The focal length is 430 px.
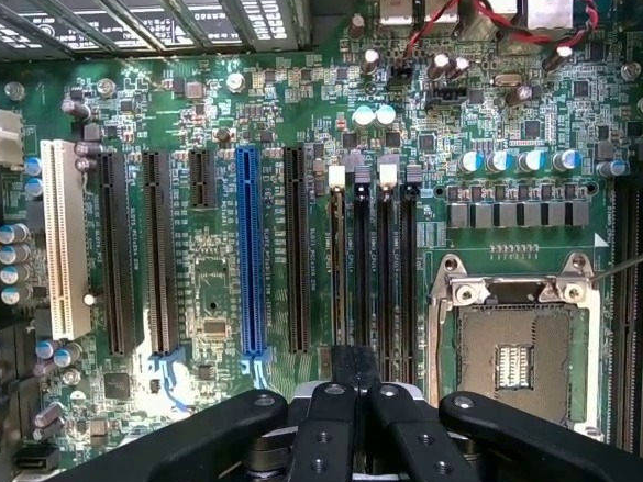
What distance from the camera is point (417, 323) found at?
19.6cm

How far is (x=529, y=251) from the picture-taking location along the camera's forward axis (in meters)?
0.193

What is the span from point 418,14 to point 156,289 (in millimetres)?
164

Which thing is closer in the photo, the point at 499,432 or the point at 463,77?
the point at 499,432

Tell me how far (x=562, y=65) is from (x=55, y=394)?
27.7 cm

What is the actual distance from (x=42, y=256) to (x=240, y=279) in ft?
0.307

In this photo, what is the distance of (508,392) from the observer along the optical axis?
7.75 inches

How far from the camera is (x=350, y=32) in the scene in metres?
0.185

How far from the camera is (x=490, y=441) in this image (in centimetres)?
9.5

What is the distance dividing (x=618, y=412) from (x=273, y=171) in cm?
19.2

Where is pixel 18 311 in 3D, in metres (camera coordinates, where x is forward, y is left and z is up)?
(0.201, 0.143, -0.033)

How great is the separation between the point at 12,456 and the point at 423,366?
0.196 m

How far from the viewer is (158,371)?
0.620 feet

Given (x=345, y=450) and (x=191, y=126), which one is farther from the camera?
(x=191, y=126)

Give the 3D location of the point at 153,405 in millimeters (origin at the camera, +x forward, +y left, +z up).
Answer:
(204, 80, -78)

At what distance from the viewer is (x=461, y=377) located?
197 millimetres

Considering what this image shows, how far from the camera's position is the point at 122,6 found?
0.484 ft

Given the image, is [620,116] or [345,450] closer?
[345,450]

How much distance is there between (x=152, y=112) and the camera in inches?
7.62

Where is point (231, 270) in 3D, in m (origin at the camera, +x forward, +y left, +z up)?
(0.199, 0.041, -0.014)

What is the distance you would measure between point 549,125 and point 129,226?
0.194m
